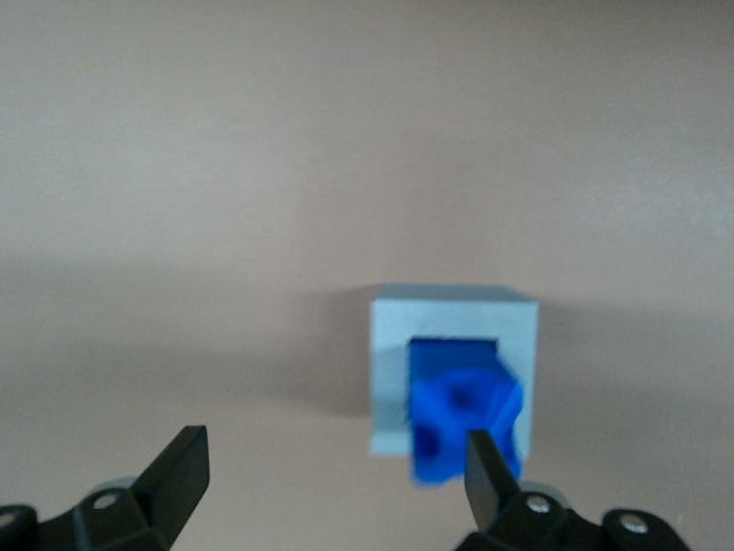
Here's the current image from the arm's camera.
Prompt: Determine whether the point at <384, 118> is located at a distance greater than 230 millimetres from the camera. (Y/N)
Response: Y

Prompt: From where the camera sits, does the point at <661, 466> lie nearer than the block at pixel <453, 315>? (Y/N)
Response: N

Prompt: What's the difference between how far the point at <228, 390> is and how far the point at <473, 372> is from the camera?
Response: 136 millimetres

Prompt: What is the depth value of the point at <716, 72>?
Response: 299 millimetres

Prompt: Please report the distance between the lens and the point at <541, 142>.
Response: 309 millimetres

